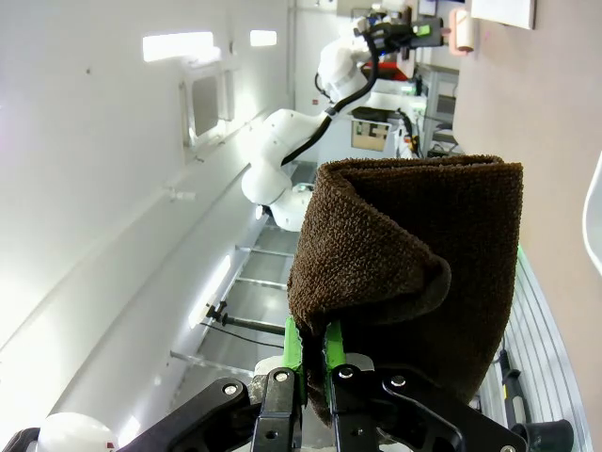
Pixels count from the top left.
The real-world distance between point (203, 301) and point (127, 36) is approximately nine feet.
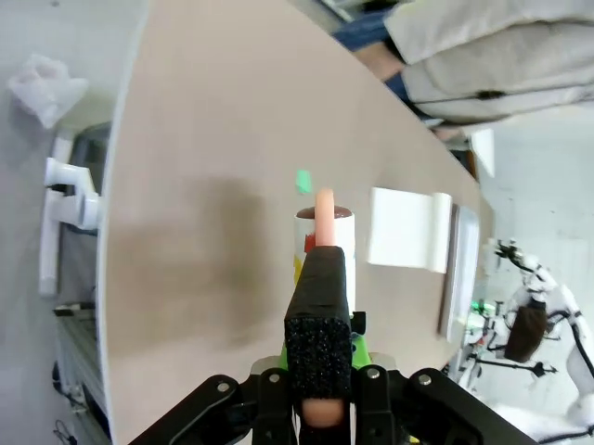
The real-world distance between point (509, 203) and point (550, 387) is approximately seven feet.
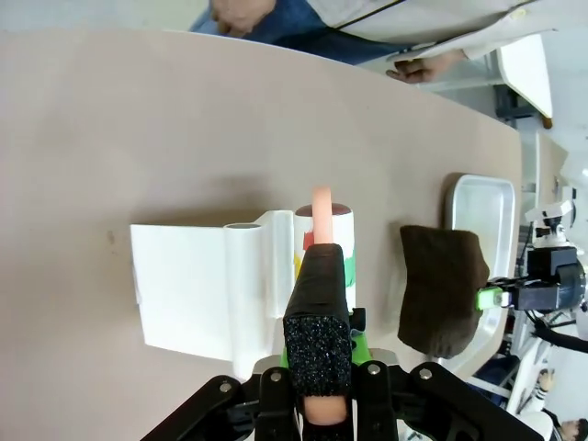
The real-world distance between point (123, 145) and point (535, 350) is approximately eight feet.
